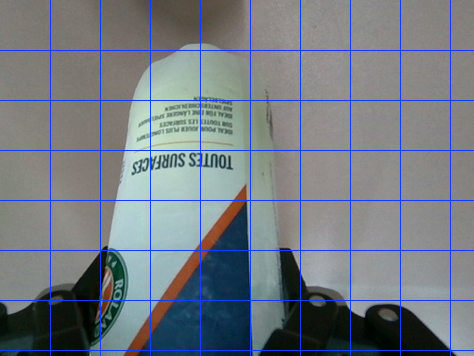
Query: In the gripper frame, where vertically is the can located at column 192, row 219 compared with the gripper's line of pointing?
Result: Up 3.9 cm.
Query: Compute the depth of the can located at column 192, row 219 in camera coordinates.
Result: 12.1 cm.
